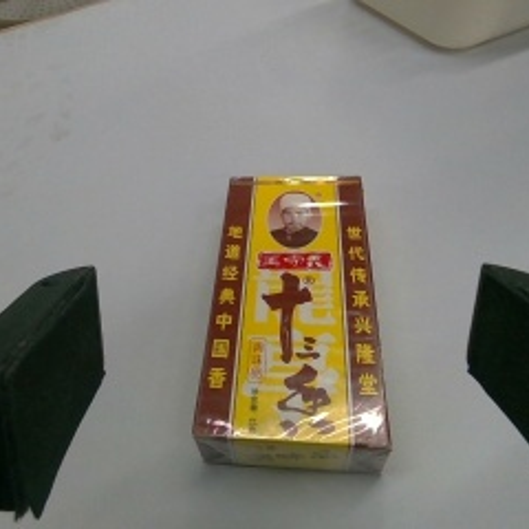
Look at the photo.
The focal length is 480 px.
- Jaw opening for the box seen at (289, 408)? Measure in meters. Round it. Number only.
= 0.06
